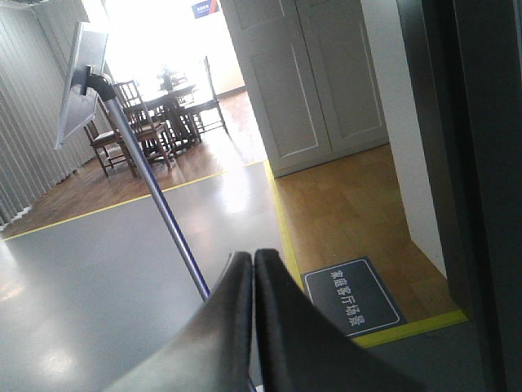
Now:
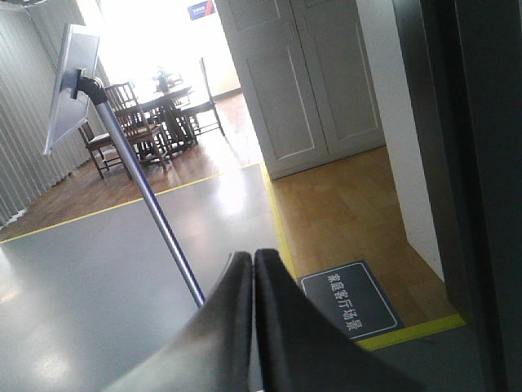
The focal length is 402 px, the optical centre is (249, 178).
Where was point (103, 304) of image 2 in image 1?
[108, 299]
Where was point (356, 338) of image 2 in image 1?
[359, 333]
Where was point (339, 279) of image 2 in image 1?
[342, 276]
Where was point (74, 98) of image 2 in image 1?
[84, 94]
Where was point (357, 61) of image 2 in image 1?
[361, 59]
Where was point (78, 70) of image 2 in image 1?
[88, 67]
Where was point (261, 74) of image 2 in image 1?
[265, 72]
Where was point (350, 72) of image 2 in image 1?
[354, 70]
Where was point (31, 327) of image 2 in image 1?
[37, 321]
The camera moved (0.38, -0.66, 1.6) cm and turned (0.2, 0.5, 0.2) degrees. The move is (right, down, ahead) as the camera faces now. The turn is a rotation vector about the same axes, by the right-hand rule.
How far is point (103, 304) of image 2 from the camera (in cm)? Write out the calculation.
In image 1: (108, 299)
Lens distortion: small
With the camera's turn undone = (108, 299) rotated by (-0.2, -0.5, -0.2) degrees = (104, 301)
Disparity in y = 301 − 304 = -3 px, too small to triangulate
Depth ≈ 211.2 cm
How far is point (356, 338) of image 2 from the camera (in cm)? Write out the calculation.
In image 1: (359, 333)
Lens distortion: small
With the camera's turn undone = (359, 333) rotated by (-0.2, -0.5, -0.2) degrees = (356, 334)
Disparity in y = 334 − 338 = -4 px, too small to triangulate
Depth ≈ 135.5 cm
